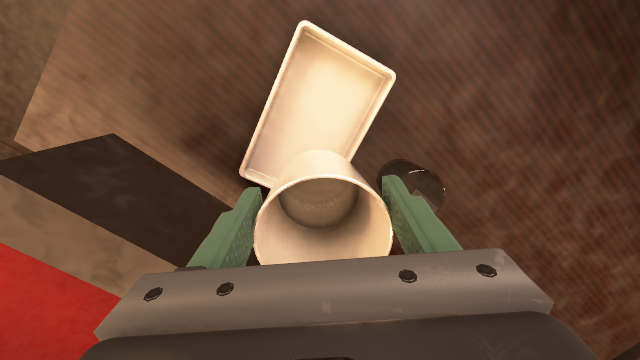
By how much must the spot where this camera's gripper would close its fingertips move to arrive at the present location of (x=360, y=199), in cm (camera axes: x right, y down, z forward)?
(3.1, 0.6, 3.6)

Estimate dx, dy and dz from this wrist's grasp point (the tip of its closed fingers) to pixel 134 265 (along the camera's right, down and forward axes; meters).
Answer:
(-0.161, 0.064, 0.050)

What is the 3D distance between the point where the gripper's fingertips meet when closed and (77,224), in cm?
19.9

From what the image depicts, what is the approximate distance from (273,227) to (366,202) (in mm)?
70

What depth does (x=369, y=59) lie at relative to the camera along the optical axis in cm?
31.3

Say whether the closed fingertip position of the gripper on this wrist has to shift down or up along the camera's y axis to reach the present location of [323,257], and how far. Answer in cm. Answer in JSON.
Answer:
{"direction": "down", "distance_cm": 4.7}

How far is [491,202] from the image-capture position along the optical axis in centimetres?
43.1

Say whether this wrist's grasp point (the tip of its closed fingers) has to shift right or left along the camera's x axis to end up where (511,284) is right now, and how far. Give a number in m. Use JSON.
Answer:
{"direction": "right", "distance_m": 0.046}

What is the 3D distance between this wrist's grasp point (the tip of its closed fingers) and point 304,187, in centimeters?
3.9

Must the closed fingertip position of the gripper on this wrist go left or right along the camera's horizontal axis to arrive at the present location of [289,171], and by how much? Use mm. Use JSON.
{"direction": "left", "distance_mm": 20}

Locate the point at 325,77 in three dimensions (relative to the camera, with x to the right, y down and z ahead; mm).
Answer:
(8, -141, 340)

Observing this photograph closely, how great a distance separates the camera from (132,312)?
6.5 cm

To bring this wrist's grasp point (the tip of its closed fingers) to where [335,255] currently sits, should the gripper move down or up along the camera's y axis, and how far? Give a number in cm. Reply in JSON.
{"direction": "down", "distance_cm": 4.6}

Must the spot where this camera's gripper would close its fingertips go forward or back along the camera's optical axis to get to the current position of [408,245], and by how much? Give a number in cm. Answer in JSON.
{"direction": "back", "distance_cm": 5.3}

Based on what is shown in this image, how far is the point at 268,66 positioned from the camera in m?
0.337

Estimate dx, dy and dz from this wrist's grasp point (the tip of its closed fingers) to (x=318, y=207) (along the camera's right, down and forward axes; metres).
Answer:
(-0.002, 0.013, 0.044)

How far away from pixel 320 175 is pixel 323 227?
0.098 meters

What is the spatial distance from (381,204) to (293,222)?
96 millimetres

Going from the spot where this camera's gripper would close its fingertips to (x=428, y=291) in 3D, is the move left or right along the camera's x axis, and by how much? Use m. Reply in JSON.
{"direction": "right", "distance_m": 0.026}

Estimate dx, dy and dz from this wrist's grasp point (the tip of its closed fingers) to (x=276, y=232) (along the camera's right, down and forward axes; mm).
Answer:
(-32, 28, 14)
